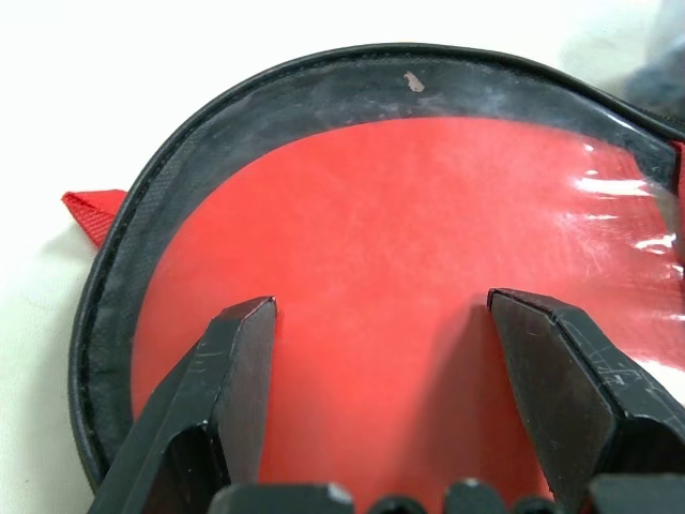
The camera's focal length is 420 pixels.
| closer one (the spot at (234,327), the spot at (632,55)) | the spot at (234,327) |
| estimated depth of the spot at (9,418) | 9.8cm |
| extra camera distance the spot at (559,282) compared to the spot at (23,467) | 2.2cm |
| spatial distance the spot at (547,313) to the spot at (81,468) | 10.3cm |
